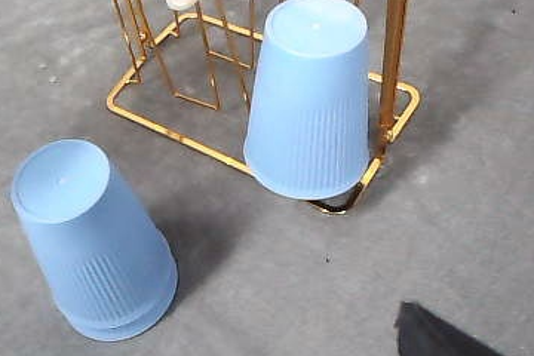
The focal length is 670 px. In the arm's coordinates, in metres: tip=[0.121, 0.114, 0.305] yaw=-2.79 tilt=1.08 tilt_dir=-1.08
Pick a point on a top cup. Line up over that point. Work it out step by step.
Top cup: at (306, 97)
Where the gripper would land: below the picture
Gap right in the picture ≈ 0.026 m
Gap up in the picture ≈ 0.216 m
Picture right, in the arm's axes = (cos(yaw), sin(yaw)) = (cos(-2.79), sin(-2.79)) = (-0.939, -0.344)
Picture up, in the arm's axes = (-sin(yaw), cos(yaw)) = (0.344, -0.939)
Move = gap right × picture right + gap up × picture up = 0.026 × (-0.939, -0.344) + 0.216 × (0.344, -0.939) = (0.050, -0.212) m
Goal = tip + move = (0.121, 0.114) + (0.050, -0.212) = (0.171, -0.098) m
Distance to move = √(0.050² + (-0.212)²) = 0.218 m
Already lined up (within 0.02 m)? 0.218 ≥ 0.02, so no
